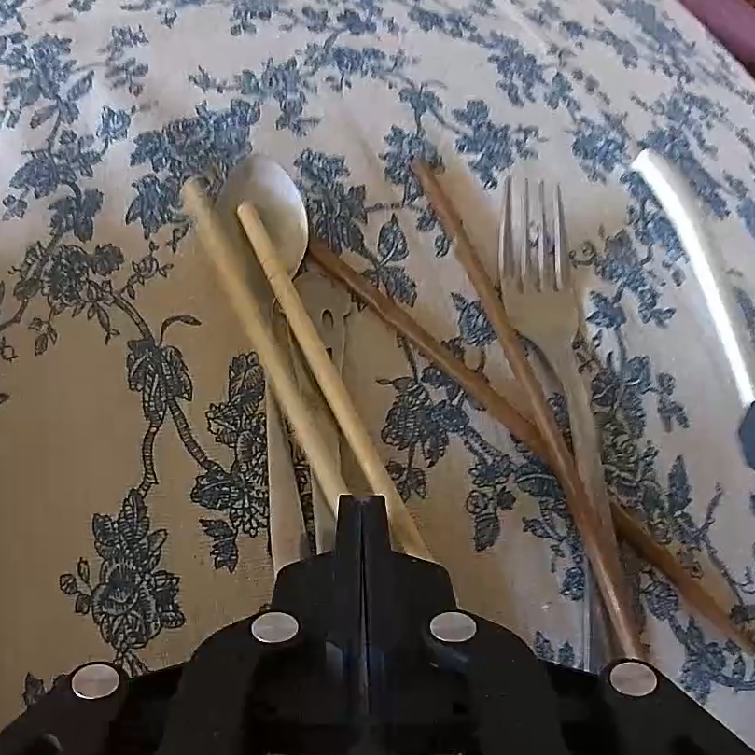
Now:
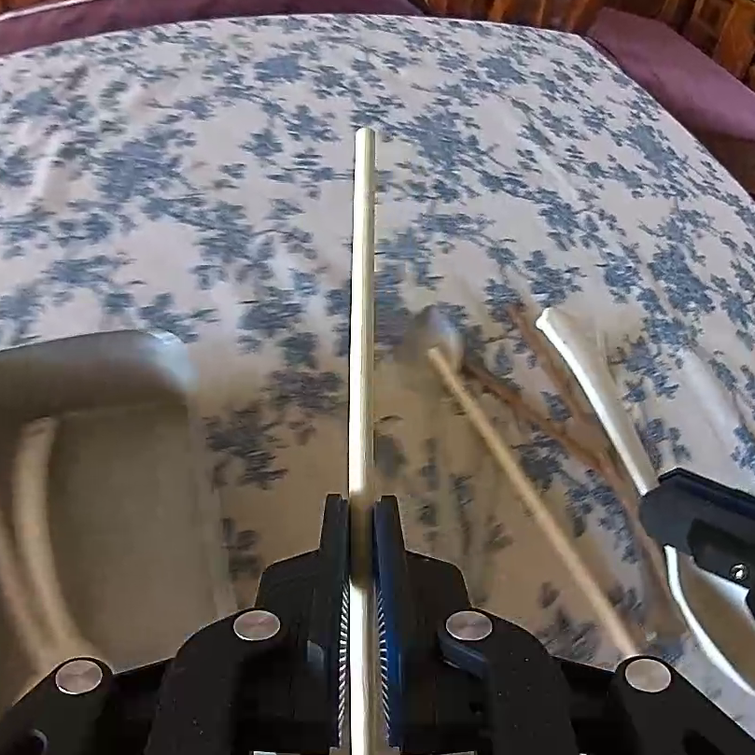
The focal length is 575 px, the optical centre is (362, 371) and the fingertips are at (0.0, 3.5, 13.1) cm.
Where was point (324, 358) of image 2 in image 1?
[108, 225]
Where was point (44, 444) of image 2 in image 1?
out of view
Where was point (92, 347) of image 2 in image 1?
out of view
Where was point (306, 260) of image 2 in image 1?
[128, 96]
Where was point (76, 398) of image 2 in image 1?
out of view
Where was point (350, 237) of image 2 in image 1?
[199, 69]
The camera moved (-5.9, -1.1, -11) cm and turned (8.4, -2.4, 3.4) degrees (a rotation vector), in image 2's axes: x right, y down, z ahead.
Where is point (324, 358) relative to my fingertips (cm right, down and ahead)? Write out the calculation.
Same point in image 1: (108, 225)
Lens distortion: too large to triangulate
Depth by eye ~ 28.7 cm
Right of the camera = (x - centre x) * depth / focal length = (324 - 362) * 28.7 / 575 = -1.9 cm
Down from the camera = (y - centre y) * depth / focal length = (358 - 371) * 28.7 / 575 = -0.6 cm
Offset = (right, down, depth) - fingertips = (-1.9, -0.6, 28.7) - (0.0, 3.5, 13.1) = (-1.9, -4.1, 15.6) cm
Would closing now pinch that exact spot? no
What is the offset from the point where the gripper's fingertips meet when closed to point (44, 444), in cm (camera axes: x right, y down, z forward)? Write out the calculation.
Same point in image 1: out of view, so can't triangulate
Depth by eye ~ 22.7 cm
Right of the camera ~ -14.2 cm
Down from the camera ~ 3.3 cm
Offset = (right, down, depth) - fingertips = (-14.2, 3.3, 22.7) - (0.0, 3.5, 13.1) = (-14.2, -0.2, 9.6) cm
Would closing now pinch that exact spot? no
